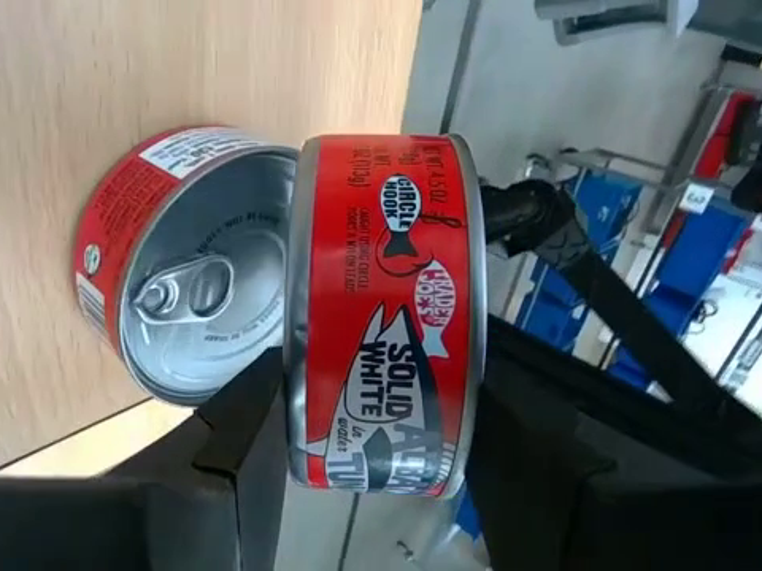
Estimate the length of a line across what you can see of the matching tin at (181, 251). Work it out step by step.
Physical size ≈ 7.9 cm
Edges: (168, 401), (192, 127)
Size in the image = √((192 - 168)² + (401 - 127)²) = 275 px
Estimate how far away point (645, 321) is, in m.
0.420
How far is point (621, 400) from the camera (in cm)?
22.4
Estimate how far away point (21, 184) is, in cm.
12.7
